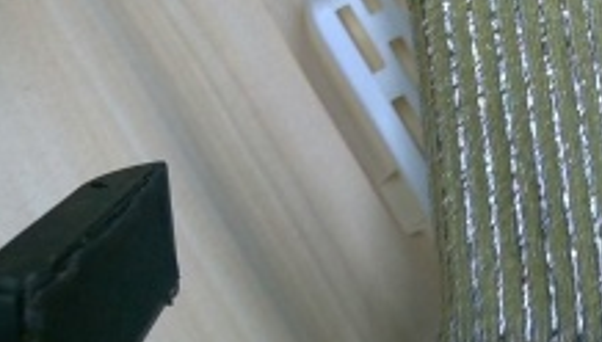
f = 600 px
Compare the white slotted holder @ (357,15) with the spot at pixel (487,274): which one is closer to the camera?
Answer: spot at pixel (487,274)
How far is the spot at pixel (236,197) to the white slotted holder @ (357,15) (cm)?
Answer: 6.4
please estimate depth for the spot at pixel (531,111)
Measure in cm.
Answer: 14.6
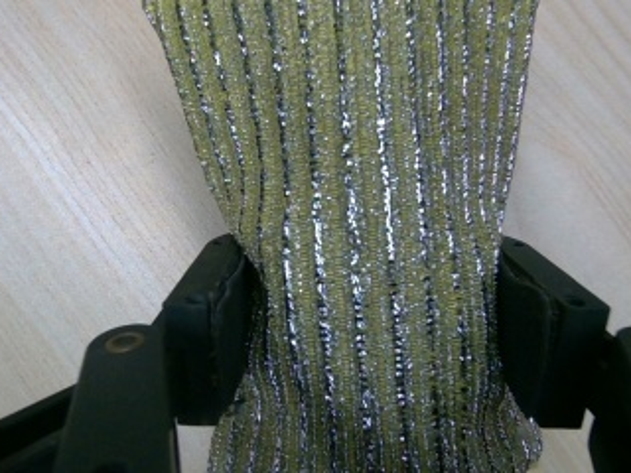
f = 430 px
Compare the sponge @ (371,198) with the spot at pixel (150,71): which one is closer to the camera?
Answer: sponge @ (371,198)
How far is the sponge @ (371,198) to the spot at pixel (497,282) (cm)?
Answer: 3.1
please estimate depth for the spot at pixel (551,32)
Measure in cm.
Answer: 13.6
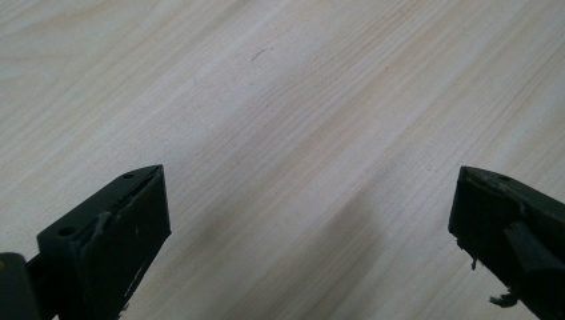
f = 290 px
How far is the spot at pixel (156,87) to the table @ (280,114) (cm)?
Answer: 5.8
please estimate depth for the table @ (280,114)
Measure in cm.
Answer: 13.3
